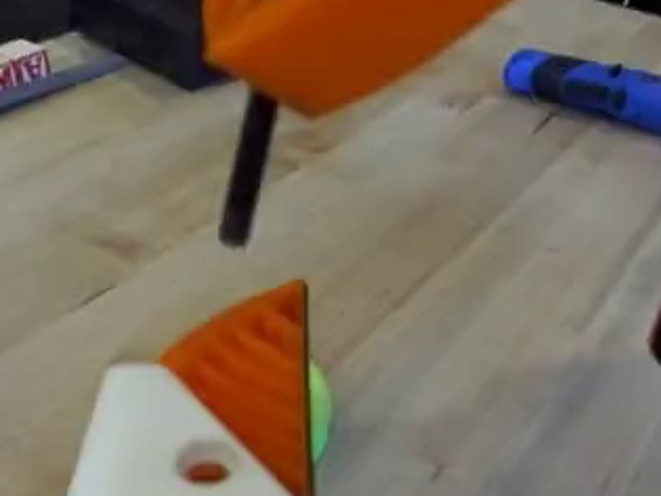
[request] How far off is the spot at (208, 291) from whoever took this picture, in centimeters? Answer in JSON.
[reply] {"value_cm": 43.8}
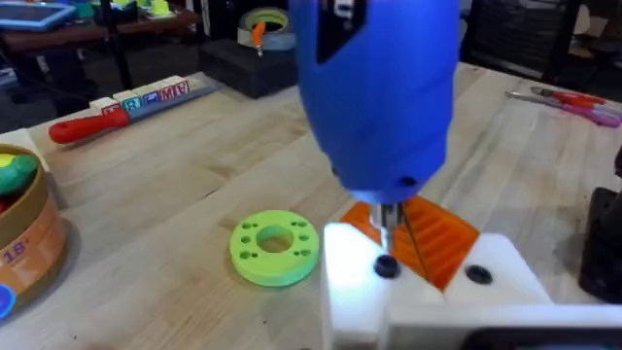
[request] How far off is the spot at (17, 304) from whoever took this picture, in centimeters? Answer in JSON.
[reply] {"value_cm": 28.7}
